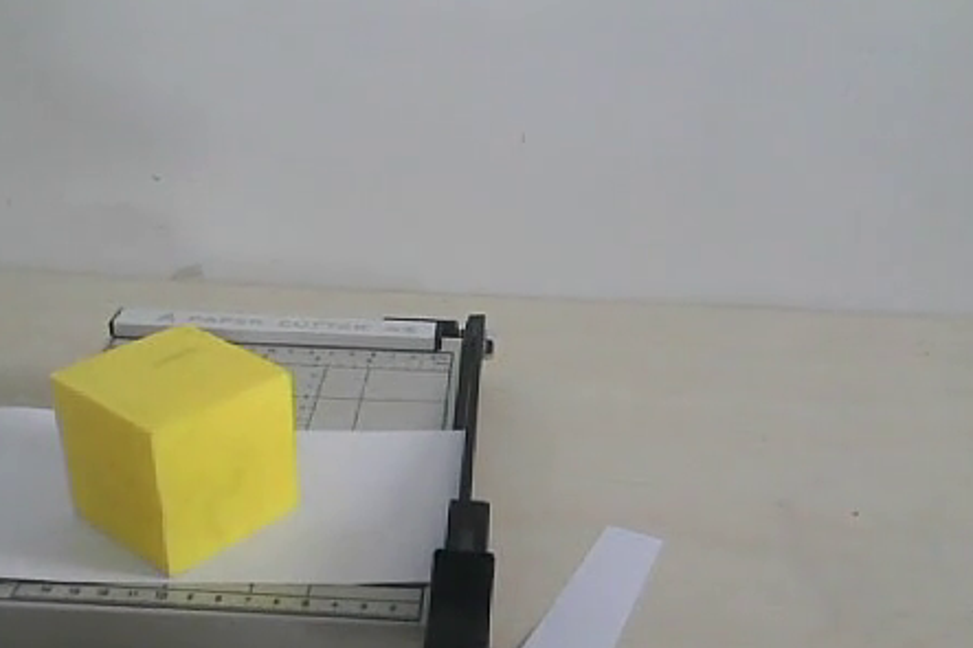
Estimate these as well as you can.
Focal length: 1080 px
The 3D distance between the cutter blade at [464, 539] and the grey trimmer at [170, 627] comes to 107 mm.
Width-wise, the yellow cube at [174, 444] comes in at 87 mm.
